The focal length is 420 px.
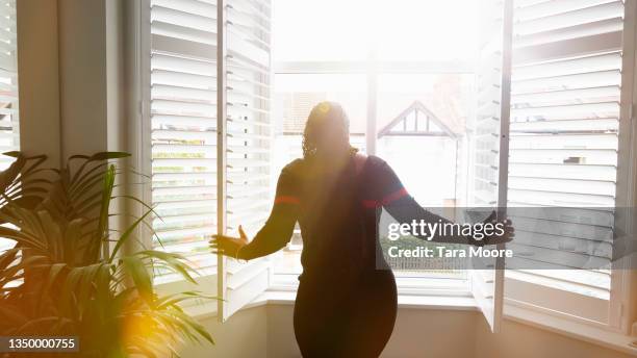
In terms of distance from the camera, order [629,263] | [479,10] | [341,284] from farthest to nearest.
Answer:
[479,10]
[629,263]
[341,284]

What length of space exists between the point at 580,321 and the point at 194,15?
7.18 ft

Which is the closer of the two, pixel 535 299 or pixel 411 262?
pixel 535 299

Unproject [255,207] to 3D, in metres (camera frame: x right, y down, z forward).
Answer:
(-0.30, 0.14, 1.99)

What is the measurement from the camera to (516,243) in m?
1.92

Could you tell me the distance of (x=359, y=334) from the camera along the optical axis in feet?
4.80

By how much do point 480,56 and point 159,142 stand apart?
158 centimetres

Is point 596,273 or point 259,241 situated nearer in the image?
point 259,241

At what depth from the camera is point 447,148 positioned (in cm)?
242

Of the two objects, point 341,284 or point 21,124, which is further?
point 21,124

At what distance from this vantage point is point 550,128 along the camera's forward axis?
5.98 ft

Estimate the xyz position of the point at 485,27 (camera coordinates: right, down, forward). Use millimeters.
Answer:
(803, -728, 2010)

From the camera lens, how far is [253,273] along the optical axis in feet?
6.66

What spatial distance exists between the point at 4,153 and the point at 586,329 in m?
2.46

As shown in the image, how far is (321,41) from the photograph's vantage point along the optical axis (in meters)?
2.37

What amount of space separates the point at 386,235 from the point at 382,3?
133 centimetres

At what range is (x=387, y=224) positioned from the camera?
2.46 m

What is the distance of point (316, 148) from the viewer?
144 centimetres

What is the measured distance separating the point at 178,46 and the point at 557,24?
1.65m

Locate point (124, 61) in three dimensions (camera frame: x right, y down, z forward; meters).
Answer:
(-0.84, -0.51, 1.81)

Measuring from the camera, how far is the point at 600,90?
5.66ft

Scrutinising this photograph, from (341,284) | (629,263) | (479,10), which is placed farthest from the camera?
(479,10)

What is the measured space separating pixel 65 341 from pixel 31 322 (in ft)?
0.35
